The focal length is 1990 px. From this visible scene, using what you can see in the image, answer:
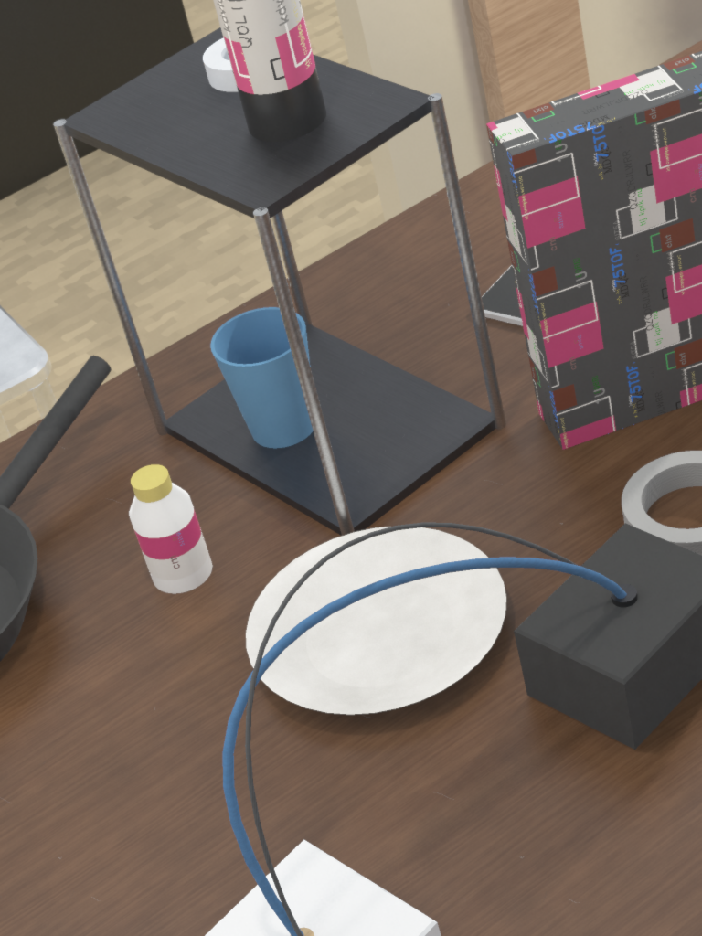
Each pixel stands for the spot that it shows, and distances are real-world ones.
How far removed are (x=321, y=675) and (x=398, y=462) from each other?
23.7cm

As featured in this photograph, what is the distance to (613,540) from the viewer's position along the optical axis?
4.687 ft

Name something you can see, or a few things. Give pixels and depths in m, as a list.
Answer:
- cup [265, 382]: 1.632 m

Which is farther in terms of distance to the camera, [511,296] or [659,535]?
[511,296]

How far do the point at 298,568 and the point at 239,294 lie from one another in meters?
2.104

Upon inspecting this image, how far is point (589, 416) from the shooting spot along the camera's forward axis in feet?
5.289

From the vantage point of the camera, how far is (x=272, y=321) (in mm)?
1681

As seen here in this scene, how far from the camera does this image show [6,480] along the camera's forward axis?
166.5 cm

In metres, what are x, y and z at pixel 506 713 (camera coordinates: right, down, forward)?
(0.111, 0.175, 1.415)

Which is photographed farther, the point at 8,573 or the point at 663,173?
the point at 8,573

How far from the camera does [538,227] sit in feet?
4.896

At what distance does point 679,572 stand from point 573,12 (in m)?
1.647

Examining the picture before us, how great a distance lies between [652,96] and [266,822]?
599 mm

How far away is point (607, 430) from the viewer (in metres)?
1.626

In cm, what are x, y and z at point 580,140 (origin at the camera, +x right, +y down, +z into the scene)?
(16.9, -24.0, 145.9)

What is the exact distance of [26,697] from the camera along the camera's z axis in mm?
1528

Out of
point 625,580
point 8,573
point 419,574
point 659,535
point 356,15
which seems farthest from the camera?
point 356,15

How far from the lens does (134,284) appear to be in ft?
12.164
